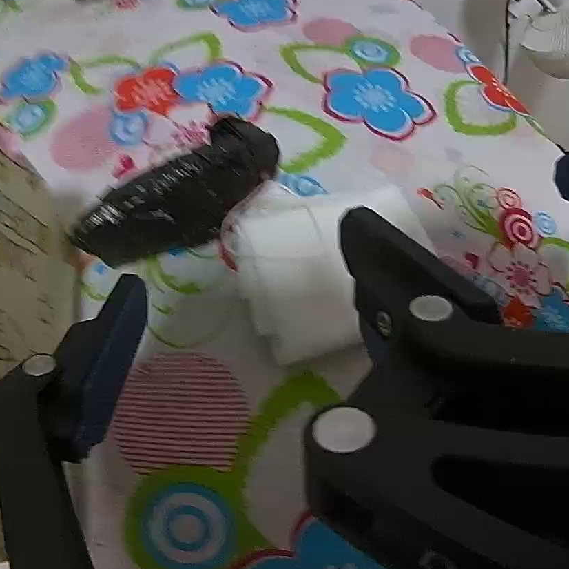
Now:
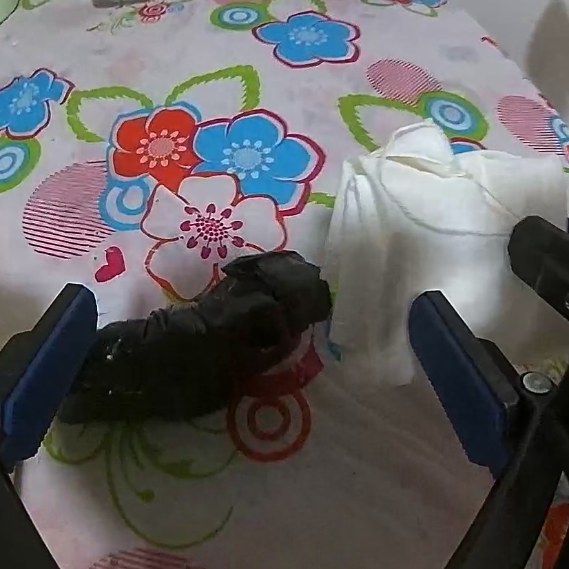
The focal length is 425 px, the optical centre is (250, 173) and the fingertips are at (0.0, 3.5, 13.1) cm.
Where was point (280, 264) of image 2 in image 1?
[248, 127]
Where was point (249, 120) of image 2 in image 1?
[214, 68]
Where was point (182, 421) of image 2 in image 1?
[187, 253]
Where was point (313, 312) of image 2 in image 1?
[266, 154]
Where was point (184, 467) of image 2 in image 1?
[192, 286]
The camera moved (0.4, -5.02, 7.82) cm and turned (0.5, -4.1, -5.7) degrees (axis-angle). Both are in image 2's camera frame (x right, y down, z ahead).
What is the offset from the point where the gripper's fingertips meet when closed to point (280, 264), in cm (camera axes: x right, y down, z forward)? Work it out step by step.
Same point in image 1: (248, 127)
Lens distortion: small
Without the rotation = (248, 127) rotated by (-0.5, 4.1, 5.7) degrees = (283, 132)
Disparity in y = 132 - 264 = -132 px
Pixels from centre = 132 - 173 = -41 px
Depth = (focal length · move down - pixels from centre · move ahead) / disparity = (425 · (-5.02) - (-41) · 7.82) / (-132) = (-2133.5 - (-320.62)) / (-132) = -1812.88 / (-132) = 13.7 cm
Right of the camera = (x - centre x) · depth / focal length = (280 - 250) · 13.7 / 425 = 1.0 cm
Down from the camera = (y - centre y) · depth / focal length = (264 - 173) · 13.7 / 425 = 2.9 cm
Offset = (right, down, depth) - fingertips = (1.0, 2.9, 13.7) - (0.0, 3.5, 13.1) = (1.0, -0.6, 0.6) cm
If I closed now, would that point be between the fingertips? maybe
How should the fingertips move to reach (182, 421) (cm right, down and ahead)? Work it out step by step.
Same point in image 1: (187, 253)
Lens distortion: too large to triangulate
Depth ≈ 13.4 cm
Right of the camera ≈ -2.4 cm
Down from the camera ≈ 9.0 cm
Offset = (right, down, depth) - fingertips = (-2.4, 9.0, 13.4) - (0.0, 3.5, 13.1) = (-2.4, 5.5, 0.3) cm
If I closed now, would that point be between the fingertips? no
